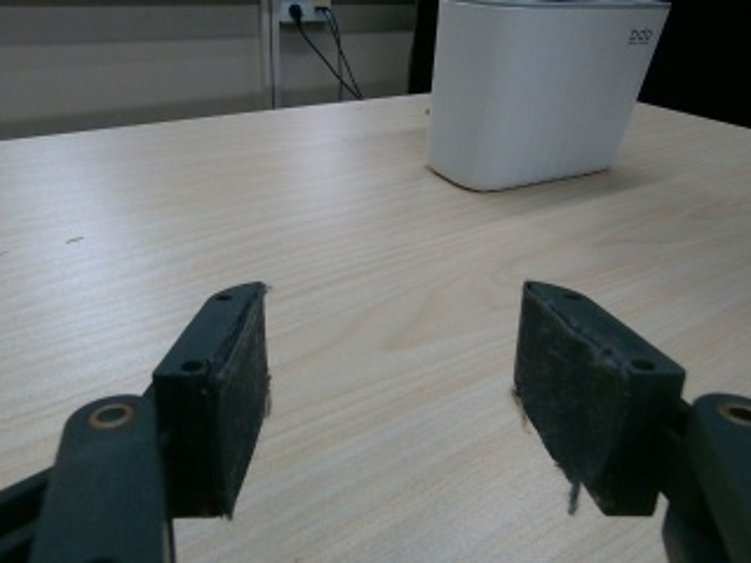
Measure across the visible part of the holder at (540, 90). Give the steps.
Physical size ≈ 14.3 cm
Edge pixels: (430, 96), (637, 96)
Size in pixels = 637 - 430 = 207 px
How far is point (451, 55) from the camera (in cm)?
30.9
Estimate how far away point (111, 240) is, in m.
0.262
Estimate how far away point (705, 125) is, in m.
0.509
